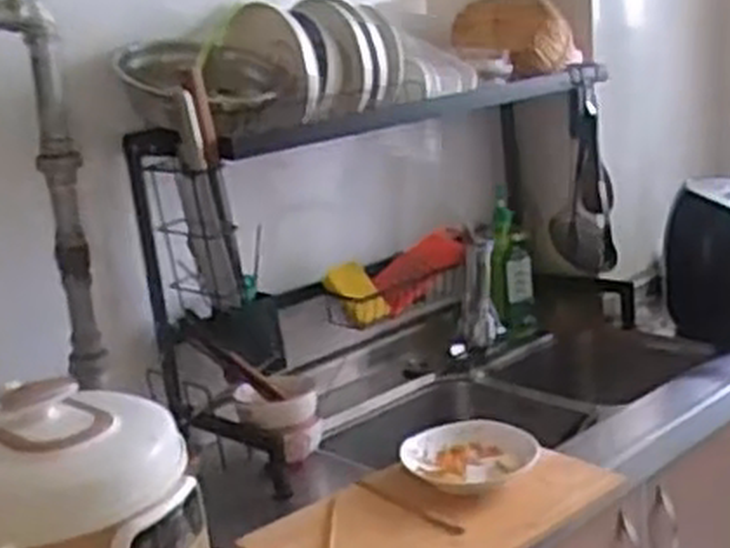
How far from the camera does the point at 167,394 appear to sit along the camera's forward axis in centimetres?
169.6

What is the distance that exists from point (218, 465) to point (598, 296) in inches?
42.03

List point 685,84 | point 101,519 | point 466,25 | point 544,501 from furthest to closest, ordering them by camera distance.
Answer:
point 685,84 > point 466,25 > point 544,501 > point 101,519

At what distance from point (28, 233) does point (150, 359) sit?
0.979ft

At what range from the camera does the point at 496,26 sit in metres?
2.099

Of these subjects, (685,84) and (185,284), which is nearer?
(185,284)

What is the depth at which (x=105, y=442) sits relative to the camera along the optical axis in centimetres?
105.8

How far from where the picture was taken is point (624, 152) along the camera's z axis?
8.679ft

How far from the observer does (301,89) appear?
164.9 cm

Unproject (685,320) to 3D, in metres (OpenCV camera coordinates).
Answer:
(0.676, 0.099, 2.180)

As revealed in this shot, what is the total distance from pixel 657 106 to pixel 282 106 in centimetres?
130.4

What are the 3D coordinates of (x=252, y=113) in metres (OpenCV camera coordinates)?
(-0.167, -0.239, 1.563)

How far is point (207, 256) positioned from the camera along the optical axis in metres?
1.522

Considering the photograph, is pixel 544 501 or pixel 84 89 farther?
pixel 84 89

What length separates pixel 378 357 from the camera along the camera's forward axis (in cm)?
219.9

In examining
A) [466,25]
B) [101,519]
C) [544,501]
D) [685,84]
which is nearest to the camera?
[101,519]

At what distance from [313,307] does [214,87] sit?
2.013 ft

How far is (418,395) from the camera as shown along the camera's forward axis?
6.647 feet

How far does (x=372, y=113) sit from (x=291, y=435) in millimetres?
541

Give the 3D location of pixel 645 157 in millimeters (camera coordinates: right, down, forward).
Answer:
(714, -296, 2632)

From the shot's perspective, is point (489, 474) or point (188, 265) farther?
point (188, 265)

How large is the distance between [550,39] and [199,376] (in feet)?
3.139

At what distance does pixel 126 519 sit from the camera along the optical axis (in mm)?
1005
